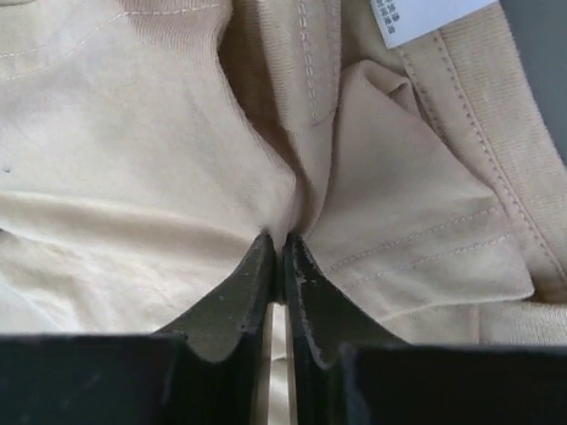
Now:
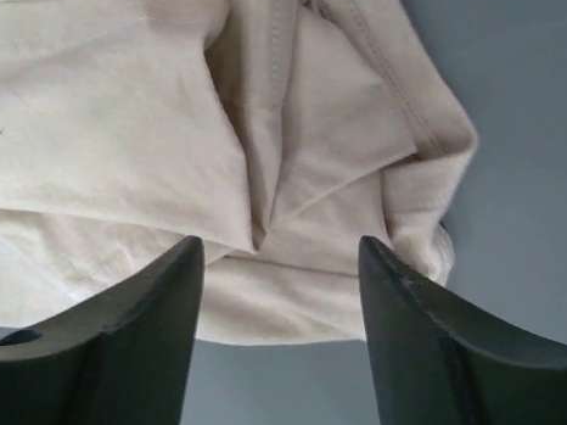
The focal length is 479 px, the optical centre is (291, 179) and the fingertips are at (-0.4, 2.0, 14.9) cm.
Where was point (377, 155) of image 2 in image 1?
[479, 286]
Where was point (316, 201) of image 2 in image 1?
[391, 318]
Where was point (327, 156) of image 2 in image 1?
[409, 272]
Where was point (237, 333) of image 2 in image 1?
out of view
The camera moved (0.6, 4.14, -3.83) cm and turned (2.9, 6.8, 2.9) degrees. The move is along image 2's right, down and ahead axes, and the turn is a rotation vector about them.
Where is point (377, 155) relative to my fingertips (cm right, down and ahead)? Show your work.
In image 1: (479, 286)
Lens distortion: small
With the camera's turn undone = (479, 286) rotated by (-2.9, -6.8, -2.9) degrees = (423, 299)
Disparity in y = 299 - 155 = 144 px
Pixels from centre = 299 - 179 = 120 px
Depth = (focal length · move down - pixels from centre · move ahead) / disparity = (479 · 4.14 - 120 · (-3.83)) / 144 = (1983.06 - (-459.6)) / 144 = 2442.66 / 144 = 17.0 cm
Right of the camera = (x - centre x) · depth / focal length = (377 - 291) · 17.0 / 479 = 3.1 cm
Down from the camera = (y - centre y) · depth / focal length = (155 - 179) · 17.0 / 479 = -0.9 cm
Offset = (right, down, depth) - fingertips = (3.1, -0.9, 17.0) - (-0.4, 2.0, 14.9) = (3.5, -2.9, 2.1) cm
Between the fingers? no
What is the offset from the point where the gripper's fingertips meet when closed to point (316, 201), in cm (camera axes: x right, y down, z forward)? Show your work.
In image 1: (391, 318)
Lens distortion: small
With the camera's turn undone = (391, 318) rotated by (-2.9, -6.8, -2.9) degrees = (341, 338)
Disparity in y = 338 - 201 = 137 px
Pixels from centre = 338 - 179 = 159 px
Depth = (focal length · move down - pixels from centre · move ahead) / disparity = (479 · 4.14 - 159 · (-3.83)) / 137 = (1983.06 - (-608.97)) / 137 = 2592.03 / 137 = 18.9 cm
Right of the camera = (x - centre x) · depth / focal length = (316 - 291) · 18.9 / 479 = 1.0 cm
Down from the camera = (y - centre y) · depth / focal length = (201 - 179) · 18.9 / 479 = 0.9 cm
Offset = (right, down, depth) - fingertips = (1.0, 0.9, 18.9) - (-0.4, 2.0, 14.9) = (1.4, -1.1, 4.0) cm
Between the fingers? no
